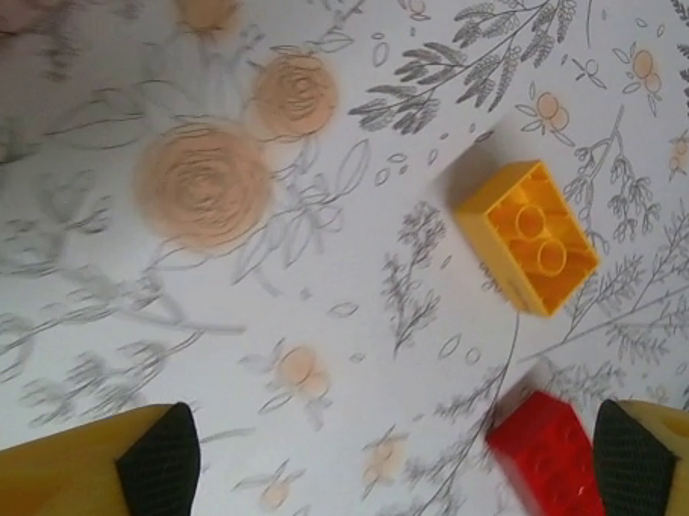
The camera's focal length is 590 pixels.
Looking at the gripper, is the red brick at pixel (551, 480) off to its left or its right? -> right
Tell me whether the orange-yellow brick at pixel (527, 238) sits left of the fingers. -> no
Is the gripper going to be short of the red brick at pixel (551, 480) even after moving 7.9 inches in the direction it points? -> no
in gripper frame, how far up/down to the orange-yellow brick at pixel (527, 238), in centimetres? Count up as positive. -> -2.5
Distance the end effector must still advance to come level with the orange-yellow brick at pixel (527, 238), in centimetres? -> 11.2
